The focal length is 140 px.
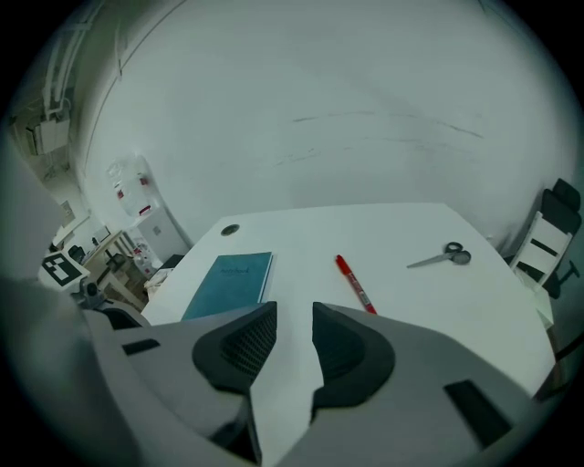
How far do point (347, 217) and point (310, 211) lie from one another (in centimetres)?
12.4

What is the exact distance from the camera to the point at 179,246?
3.369ft

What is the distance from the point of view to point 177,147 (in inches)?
23.58

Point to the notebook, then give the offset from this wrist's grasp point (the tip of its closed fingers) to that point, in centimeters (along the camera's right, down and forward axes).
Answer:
(233, 283), offset (-10.8, 4.4, 14.2)

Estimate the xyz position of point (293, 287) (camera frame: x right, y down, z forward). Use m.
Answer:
(0.002, 0.097, 0.238)

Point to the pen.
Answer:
(354, 283)

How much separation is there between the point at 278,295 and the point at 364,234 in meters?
0.242

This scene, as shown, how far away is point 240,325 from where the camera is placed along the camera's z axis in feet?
0.223

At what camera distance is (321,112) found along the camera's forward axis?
44.4 centimetres

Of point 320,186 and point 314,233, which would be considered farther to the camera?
point 320,186

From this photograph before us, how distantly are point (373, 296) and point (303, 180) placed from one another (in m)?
0.567

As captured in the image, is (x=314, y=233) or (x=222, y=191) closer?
(x=314, y=233)

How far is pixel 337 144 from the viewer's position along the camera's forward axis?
50.9 cm

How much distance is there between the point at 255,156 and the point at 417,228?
2.268 ft

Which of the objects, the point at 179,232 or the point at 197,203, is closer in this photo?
the point at 197,203

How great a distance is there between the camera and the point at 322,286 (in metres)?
0.229

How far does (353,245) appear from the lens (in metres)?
0.294

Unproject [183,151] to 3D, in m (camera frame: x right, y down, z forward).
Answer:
(-0.636, -0.480, 0.614)

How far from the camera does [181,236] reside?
3.435 feet
